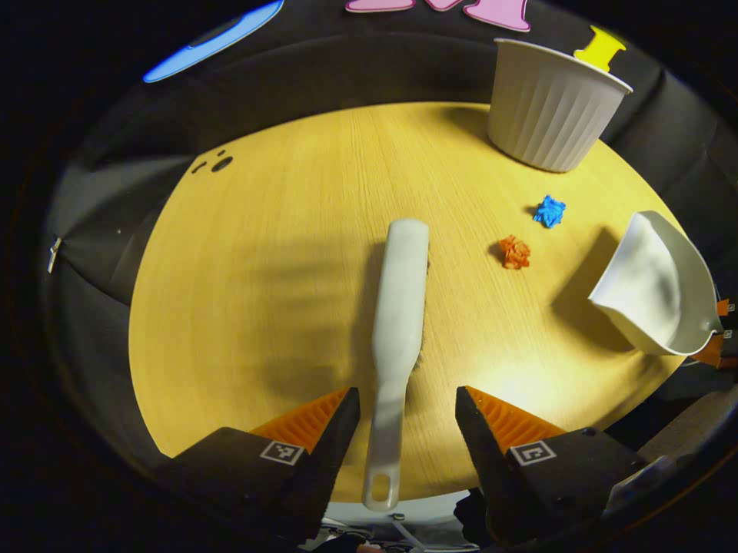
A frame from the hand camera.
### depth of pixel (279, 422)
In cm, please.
Approx. 9.7cm.

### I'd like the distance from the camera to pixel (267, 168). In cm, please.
Approx. 36.2cm.

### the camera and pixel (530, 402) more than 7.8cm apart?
Yes.

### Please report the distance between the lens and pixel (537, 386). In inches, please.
Approx. 6.7in.

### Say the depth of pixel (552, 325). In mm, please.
Approx. 194mm.

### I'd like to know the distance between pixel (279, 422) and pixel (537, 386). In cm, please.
Approx. 22.0cm.

